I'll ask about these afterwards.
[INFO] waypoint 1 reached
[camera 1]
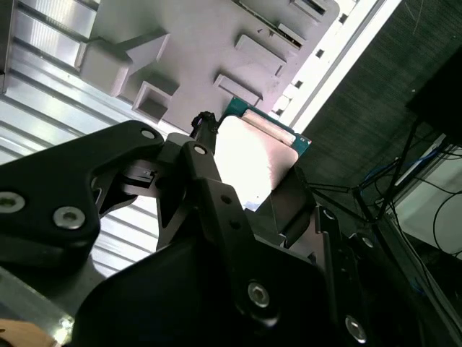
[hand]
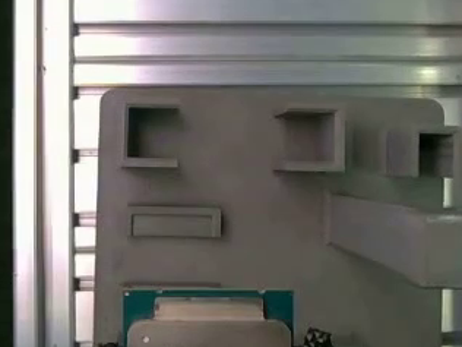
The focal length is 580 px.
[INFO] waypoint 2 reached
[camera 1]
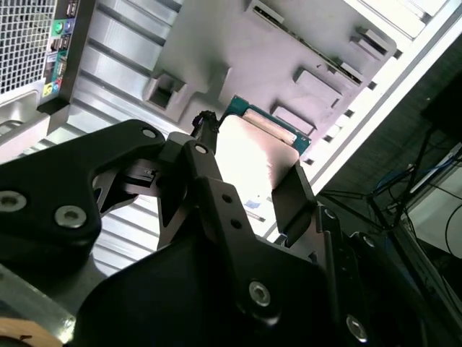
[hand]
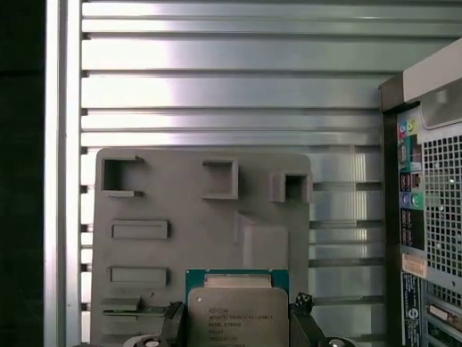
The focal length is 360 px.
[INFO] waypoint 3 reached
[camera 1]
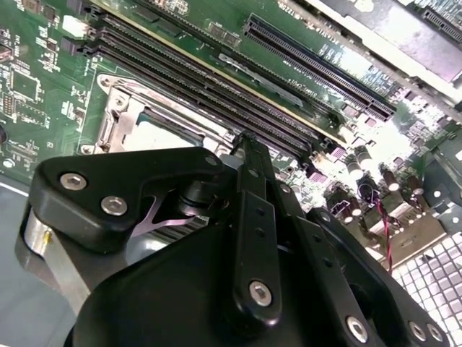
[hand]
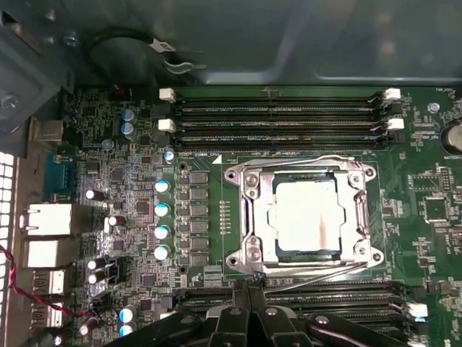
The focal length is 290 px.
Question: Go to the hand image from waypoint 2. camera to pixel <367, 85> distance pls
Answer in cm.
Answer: Around 38.2 centimeters.

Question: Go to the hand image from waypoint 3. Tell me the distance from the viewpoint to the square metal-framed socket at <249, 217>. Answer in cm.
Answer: Around 18.7 centimeters.

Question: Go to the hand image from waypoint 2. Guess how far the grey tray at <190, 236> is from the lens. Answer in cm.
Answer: Around 35.5 centimeters.

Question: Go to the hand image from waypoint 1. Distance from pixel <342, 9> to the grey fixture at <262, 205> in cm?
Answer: Around 13.7 centimeters.

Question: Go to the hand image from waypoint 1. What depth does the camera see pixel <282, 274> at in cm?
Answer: Around 37.0 centimeters.

